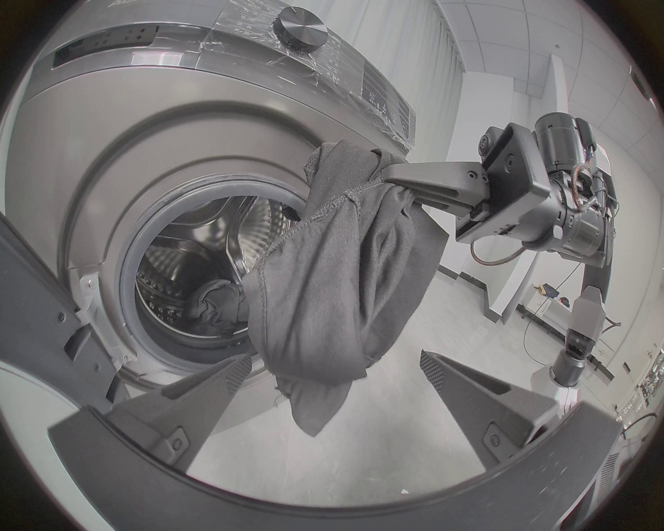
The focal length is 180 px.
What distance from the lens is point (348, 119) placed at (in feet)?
0.66

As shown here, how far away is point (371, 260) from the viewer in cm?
11.7

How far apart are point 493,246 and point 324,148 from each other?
9.049ft

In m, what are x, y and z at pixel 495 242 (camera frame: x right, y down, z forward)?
(2.125, -0.290, 1.820)

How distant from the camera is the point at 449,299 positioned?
156.7 cm

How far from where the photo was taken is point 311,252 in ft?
0.41

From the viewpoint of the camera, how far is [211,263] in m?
0.45

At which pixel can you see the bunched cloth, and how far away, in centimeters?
[332, 290], 11.2 centimeters

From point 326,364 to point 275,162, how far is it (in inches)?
8.23

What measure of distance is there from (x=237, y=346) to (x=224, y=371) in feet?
1.03

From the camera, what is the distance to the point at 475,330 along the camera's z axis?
118.2cm

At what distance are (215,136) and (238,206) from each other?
0.34 m

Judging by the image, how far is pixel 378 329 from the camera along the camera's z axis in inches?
6.25

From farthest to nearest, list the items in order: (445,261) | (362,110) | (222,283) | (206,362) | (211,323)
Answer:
(445,261) → (222,283) → (211,323) → (206,362) → (362,110)

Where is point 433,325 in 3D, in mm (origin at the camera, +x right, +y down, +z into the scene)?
(711, 425, 1119)

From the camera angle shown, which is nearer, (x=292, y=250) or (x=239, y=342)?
(x=292, y=250)

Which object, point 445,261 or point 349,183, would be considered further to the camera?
point 445,261

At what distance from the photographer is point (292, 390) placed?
15.1cm
